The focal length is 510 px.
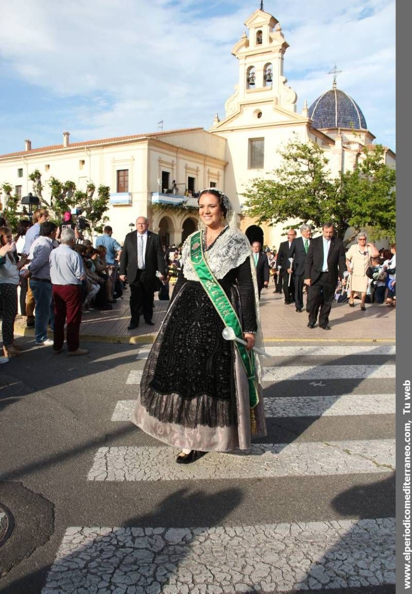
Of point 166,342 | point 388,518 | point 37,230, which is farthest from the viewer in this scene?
point 37,230

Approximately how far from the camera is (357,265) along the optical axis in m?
13.0

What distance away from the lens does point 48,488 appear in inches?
132

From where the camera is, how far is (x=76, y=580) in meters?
2.45

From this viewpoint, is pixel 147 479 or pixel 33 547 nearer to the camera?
pixel 33 547

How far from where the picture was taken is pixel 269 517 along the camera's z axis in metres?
3.03

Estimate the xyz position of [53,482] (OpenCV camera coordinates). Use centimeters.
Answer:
(-102, 124, 343)

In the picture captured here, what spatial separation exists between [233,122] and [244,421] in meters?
46.3

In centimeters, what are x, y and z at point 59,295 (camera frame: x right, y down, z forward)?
(-201, -2, 707)

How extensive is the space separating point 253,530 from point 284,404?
91.0 inches

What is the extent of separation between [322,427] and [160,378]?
5.42 feet

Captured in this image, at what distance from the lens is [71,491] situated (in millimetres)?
3320

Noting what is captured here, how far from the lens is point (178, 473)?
3582 millimetres

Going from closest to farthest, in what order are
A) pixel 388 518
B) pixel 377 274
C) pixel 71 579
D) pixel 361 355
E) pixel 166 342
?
1. pixel 71 579
2. pixel 388 518
3. pixel 166 342
4. pixel 361 355
5. pixel 377 274

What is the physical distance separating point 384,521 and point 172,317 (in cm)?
193

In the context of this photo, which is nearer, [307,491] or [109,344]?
[307,491]

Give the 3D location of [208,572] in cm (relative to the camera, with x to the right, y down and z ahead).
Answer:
(1, 135, 252)

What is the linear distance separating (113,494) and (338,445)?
6.14 ft

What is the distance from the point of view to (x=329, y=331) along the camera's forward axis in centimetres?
941

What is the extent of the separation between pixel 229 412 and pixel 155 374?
0.63 metres

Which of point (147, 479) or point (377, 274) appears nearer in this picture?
point (147, 479)

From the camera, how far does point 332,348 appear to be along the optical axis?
7.90 metres

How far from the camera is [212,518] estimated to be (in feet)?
9.87
